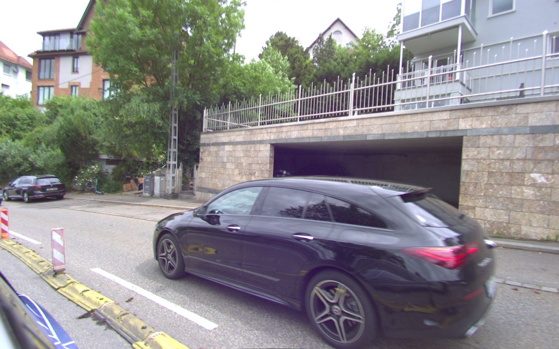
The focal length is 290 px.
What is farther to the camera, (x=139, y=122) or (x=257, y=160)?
(x=139, y=122)

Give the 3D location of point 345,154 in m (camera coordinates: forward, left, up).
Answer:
(17.30, -4.18, 1.11)

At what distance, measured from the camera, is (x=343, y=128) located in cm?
872

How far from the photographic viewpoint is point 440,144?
9.34 m

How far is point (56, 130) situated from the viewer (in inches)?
860

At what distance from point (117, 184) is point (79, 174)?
4520 millimetres

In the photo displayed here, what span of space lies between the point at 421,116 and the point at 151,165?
820 inches

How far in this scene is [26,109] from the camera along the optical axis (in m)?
26.7

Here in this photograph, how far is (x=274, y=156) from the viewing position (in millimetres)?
11176

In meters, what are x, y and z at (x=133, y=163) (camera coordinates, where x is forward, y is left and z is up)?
(21.07, 10.25, 0.70)

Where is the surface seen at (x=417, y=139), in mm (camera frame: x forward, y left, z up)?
(8032, -3920, 918)

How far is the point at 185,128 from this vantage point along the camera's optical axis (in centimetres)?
1672

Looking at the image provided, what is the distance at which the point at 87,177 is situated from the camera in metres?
19.9

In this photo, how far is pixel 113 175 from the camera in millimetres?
20102

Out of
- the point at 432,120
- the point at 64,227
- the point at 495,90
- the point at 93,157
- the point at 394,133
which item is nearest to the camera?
the point at 495,90

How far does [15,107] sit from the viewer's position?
30.8 meters

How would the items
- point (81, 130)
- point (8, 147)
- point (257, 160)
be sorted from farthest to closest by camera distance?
point (8, 147)
point (81, 130)
point (257, 160)

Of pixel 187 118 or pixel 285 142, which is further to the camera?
pixel 187 118

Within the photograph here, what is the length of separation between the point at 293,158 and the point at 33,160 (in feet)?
58.7

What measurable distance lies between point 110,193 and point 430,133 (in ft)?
64.1

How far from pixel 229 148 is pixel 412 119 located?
7.89m

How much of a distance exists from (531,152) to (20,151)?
30093 mm
